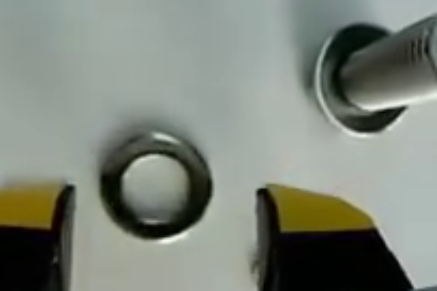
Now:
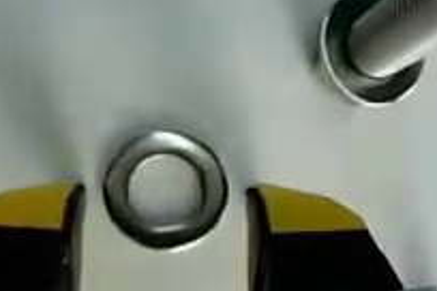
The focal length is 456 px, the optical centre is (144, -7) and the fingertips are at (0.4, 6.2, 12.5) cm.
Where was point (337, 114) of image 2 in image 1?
[323, 137]
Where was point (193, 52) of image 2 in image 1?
[196, 63]
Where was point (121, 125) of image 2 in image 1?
[118, 125]
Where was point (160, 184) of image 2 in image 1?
[153, 181]
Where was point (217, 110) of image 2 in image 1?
[211, 119]
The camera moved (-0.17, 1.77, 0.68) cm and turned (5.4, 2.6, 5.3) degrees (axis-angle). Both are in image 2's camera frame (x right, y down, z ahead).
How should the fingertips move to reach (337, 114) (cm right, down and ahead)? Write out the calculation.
Match in image 1: (323, 137)
Lens distortion: large, but it has little effect on this depth
With the camera's turn undone = (323, 137) rotated by (-5.4, -2.6, -5.3) degrees = (320, 166)
Parallax in y = 166 − 114 = 52 px
Pixels from centre = 166 − (-7) = 173 px
Depth = (focal length × move down − pixels from centre × move ahead) ÷ parallax = (456 × 1.77 − 173 × 0.68) ÷ 52 = (807.12 − 117.64) ÷ 52 = 689.48 ÷ 52 = 13.3 cm
Right of the camera ≈ 6.1 cm
Down from the camera ≈ 3.8 cm
From the fingertips = (right, down, depth) − fingertips = (6.1, 3.8, 13.3) − (0.4, 6.2, 12.5) = (5.7, -2.4, 0.8) cm
Between the fingers? no
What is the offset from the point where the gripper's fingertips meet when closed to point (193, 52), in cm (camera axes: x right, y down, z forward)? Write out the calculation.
Match in image 1: (196, 63)
Lens distortion: small
With the camera's turn undone = (196, 63) rotated by (-5.4, -2.6, -5.3) degrees = (184, 103)
Parallax in y = 103 − 52 = 51 px
Pixels from centre = 103 − (-7) = 110 px
Depth = (focal length × move down − pixels from centre × move ahead) ÷ parallax = (456 × 1.77 − 110 × 0.68) ÷ 51 = (807.12 − 74.8) ÷ 51 = 732.32 ÷ 51 = 14.4 cm
Right of the camera = (x − centre x) × depth ÷ focal length = (193 − 144) × 14.4 ÷ 456 = 1.5 cm
Down from the camera = (y − centre y) × depth ÷ focal length = (52 − (-7)) × 14.4 ÷ 456 = 1.9 cm
From the fingertips = (right, down, depth) − fingertips = (1.5, 1.9, 14.4) − (0.4, 6.2, 12.5) = (1.1, -4.3, 1.9) cm
Between the fingers? no
